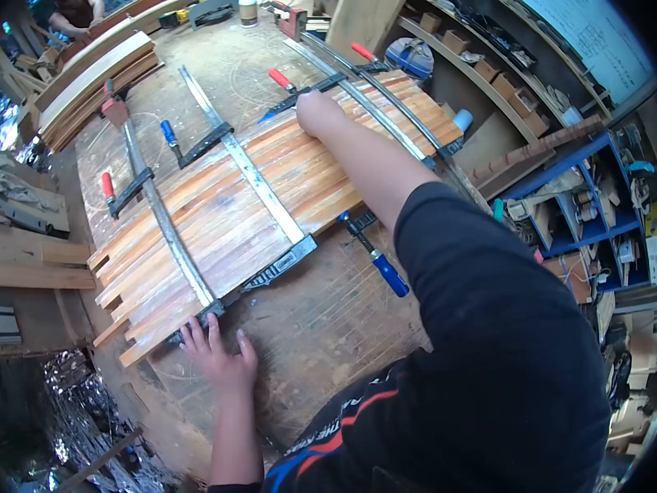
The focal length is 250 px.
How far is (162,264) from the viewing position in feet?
1.317

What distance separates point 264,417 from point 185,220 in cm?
44.4

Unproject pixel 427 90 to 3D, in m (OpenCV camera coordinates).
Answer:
(0.831, -1.273, 1.669)

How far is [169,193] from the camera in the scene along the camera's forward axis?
1.435 feet

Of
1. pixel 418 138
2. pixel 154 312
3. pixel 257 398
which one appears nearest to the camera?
pixel 154 312

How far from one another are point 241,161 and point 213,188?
0.257ft

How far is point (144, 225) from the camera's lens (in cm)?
41.1

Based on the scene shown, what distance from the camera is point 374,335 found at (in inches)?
20.54

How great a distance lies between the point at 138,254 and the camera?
1.297 ft

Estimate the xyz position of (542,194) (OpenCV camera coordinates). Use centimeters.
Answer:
(124.7, -31.0, 104.7)

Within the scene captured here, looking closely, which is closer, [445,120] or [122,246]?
[122,246]

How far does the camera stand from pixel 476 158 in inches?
53.35

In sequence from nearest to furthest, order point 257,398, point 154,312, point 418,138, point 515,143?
point 154,312 < point 257,398 < point 418,138 < point 515,143

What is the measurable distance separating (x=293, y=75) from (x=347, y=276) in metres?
0.641

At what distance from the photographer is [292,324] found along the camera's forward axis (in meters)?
0.501

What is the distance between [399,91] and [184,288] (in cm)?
71.3

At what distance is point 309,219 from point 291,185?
79 millimetres

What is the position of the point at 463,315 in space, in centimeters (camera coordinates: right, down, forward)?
(10.7, 5.3, 17.4)

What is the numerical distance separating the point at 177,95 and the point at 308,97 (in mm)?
519

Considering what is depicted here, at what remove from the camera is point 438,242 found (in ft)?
0.738

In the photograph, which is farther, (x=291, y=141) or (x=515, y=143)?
(x=515, y=143)

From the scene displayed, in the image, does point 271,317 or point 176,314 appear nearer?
point 176,314

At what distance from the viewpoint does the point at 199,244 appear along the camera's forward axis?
1.392 feet
